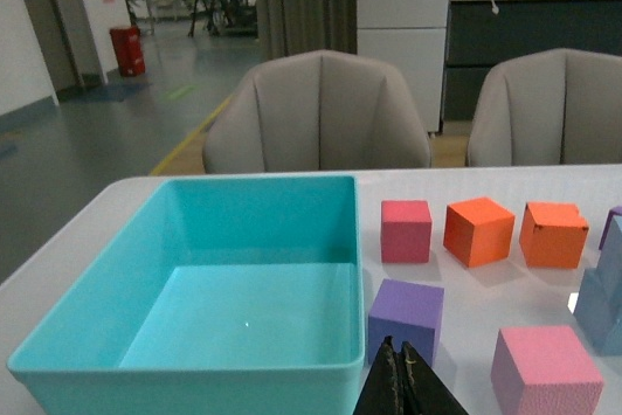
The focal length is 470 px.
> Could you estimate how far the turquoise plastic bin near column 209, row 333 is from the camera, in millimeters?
475 mm
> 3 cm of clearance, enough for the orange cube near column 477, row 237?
No
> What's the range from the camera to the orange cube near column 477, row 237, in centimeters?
54.6 cm
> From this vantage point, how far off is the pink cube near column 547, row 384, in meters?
0.329 m
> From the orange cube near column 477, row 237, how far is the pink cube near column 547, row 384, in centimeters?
24.1 cm
